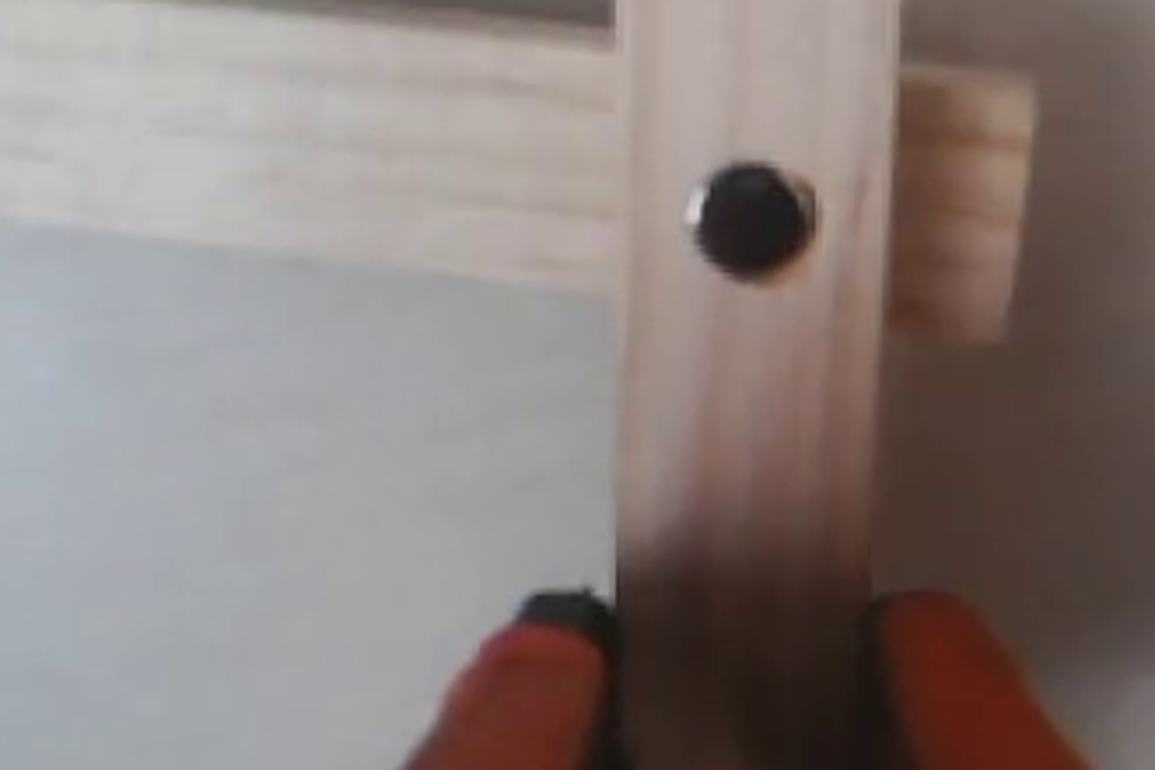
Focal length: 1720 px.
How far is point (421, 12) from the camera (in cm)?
12.1
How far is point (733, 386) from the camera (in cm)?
10.5
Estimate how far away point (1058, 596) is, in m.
0.143
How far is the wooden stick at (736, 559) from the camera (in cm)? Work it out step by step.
True span ≈ 1.5 cm
Edge pixels: (620, 556), (865, 564)
Span in pixels = √((865 − 620)² + (564 − 556)²) = 245 px
Distance from the camera = focal length × true span ÷ span in pixels = 1720 × 1.5 ÷ 245 = 10.5 cm
